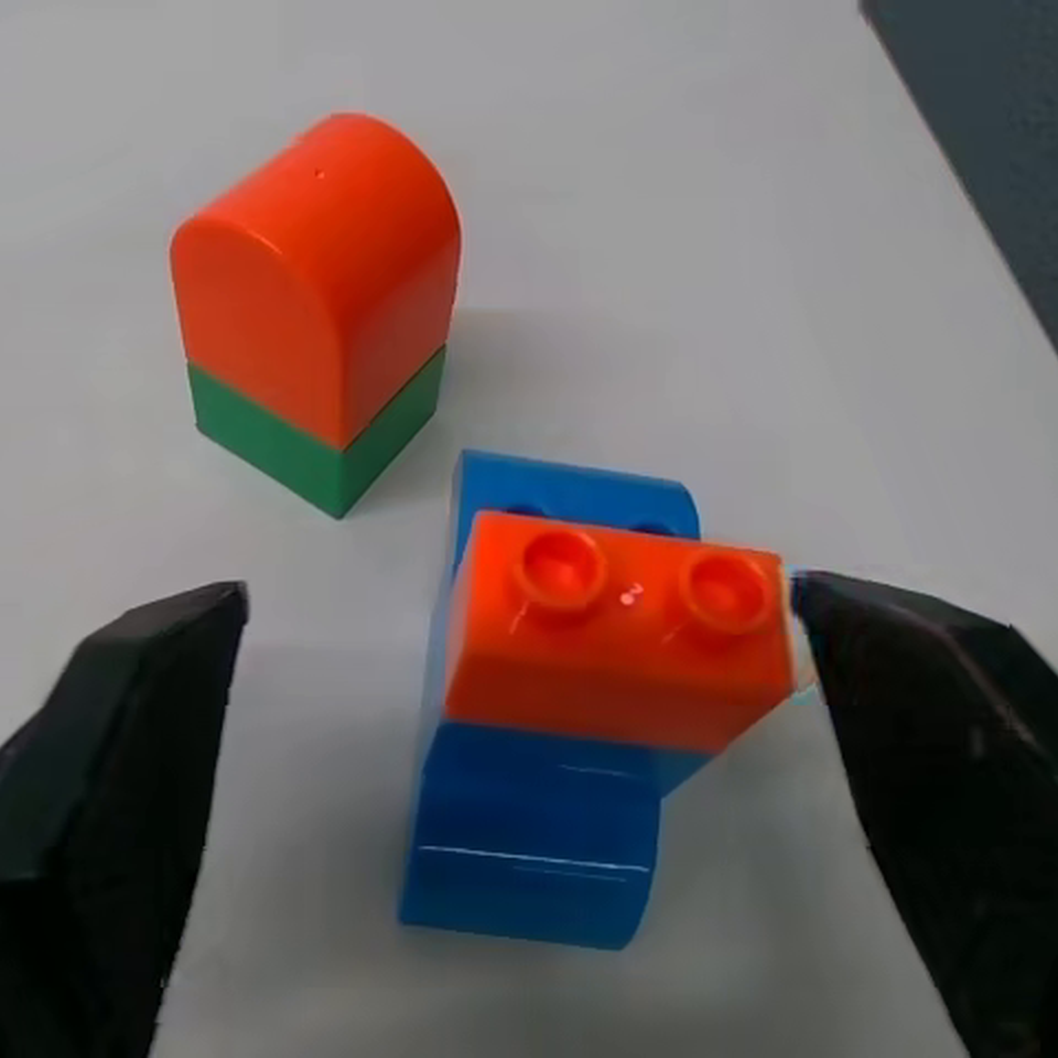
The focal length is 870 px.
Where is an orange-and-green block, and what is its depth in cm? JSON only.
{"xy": [316, 314], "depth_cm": 11.8}
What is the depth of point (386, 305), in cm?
12.6
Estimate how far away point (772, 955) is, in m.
0.12
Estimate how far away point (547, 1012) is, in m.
0.11
